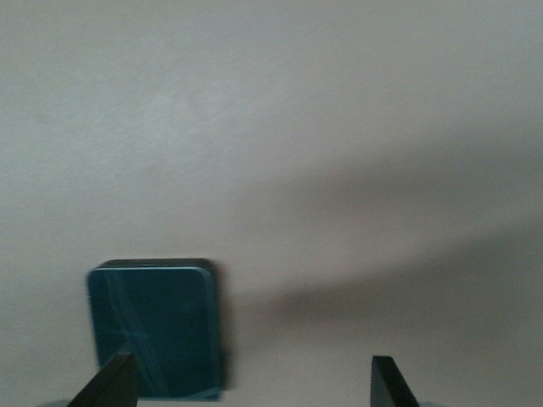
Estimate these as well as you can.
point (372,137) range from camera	0.216 m.
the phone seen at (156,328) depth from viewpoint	0.229 m.
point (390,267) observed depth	0.224 m.
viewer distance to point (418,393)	0.232 m.
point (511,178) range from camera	0.211 m.
